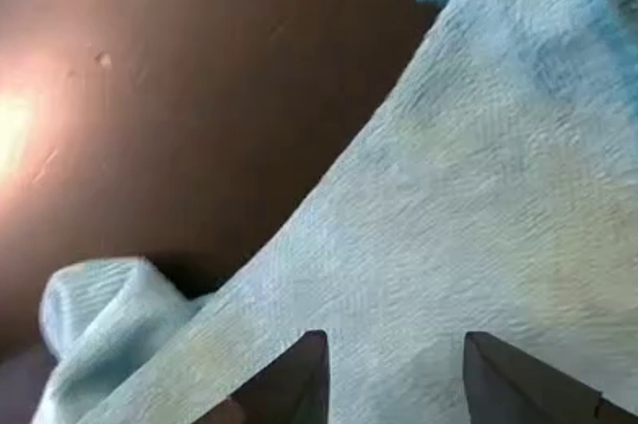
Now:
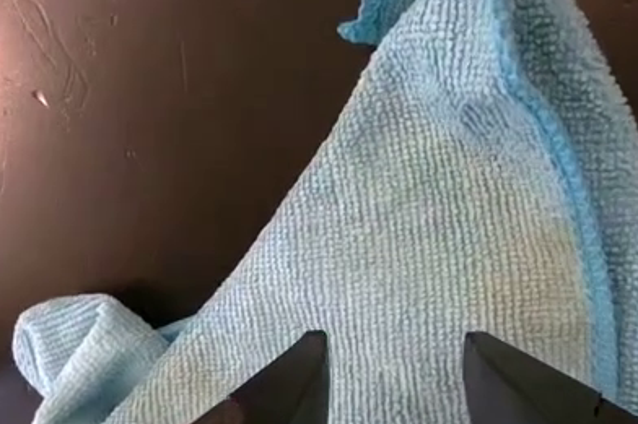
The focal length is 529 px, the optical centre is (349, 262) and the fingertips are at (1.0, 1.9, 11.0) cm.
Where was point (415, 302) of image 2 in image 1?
[465, 276]
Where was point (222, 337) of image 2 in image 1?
[251, 305]
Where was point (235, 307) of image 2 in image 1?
[268, 275]
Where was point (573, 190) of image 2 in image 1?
out of view
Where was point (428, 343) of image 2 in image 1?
[476, 321]
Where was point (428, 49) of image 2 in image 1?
out of view
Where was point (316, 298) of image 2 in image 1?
[357, 267]
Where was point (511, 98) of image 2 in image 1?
[593, 31]
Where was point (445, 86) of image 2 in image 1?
[517, 33]
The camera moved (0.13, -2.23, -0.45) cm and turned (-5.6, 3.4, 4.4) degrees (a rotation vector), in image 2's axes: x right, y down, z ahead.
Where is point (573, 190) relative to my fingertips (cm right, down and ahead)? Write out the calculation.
In image 1: out of view, so can't triangulate
Depth ≈ 11.1 cm
Right of the camera = (x - centre x) × depth / focal length = (573 - 349) × 11.1 / 529 = 4.7 cm
Down from the camera = (y - centre y) × depth / focal length = (190 - 262) × 11.1 / 529 = -1.5 cm
From the fingertips = (right, down, depth) - fingertips = (4.7, -1.5, 11.1) - (1.0, 1.9, 11.0) = (3.7, -3.4, 0.1) cm
Would closing now pinch that exact spot? no
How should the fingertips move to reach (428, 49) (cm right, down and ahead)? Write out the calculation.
In image 1: out of view, so can't triangulate
Depth ≈ 11.1 cm
Right of the camera = (x - centre x) × depth / focal length = (428 - 349) × 11.1 / 529 = 1.7 cm
Down from the camera = (y - centre y) × depth / focal length = (49 - 262) × 11.1 / 529 = -4.5 cm
From the fingertips = (right, down, depth) - fingertips = (1.7, -4.5, 11.1) - (1.0, 1.9, 11.0) = (0.7, -6.4, 0.1) cm
Would closing now pinch that exact spot? no
